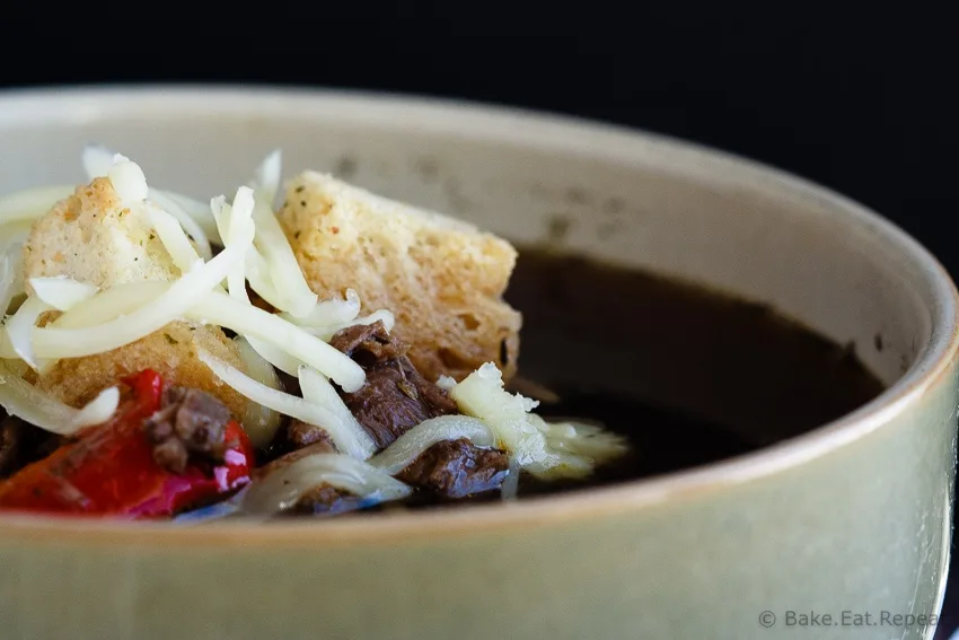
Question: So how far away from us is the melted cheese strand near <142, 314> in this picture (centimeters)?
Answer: 18.6 cm

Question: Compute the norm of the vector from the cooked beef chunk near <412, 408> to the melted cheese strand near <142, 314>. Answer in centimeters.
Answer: 3.2 cm

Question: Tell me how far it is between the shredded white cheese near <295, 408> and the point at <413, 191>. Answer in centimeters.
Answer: 11.1 cm

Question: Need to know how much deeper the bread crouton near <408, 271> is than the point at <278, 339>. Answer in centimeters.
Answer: 3.1 cm

